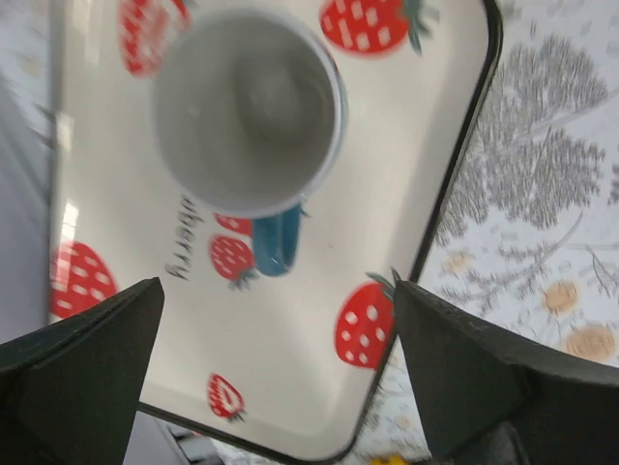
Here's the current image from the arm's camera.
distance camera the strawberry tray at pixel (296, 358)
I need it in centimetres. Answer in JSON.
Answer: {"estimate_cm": 31.2}
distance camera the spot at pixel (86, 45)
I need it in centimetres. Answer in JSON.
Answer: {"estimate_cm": 26.5}
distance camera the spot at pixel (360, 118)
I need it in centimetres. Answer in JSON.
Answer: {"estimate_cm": 25.6}
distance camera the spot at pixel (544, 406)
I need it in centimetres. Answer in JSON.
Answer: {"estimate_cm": 6.7}
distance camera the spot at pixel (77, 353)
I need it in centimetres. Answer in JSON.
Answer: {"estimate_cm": 8.5}
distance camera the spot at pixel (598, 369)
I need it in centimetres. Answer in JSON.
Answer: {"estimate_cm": 7.5}
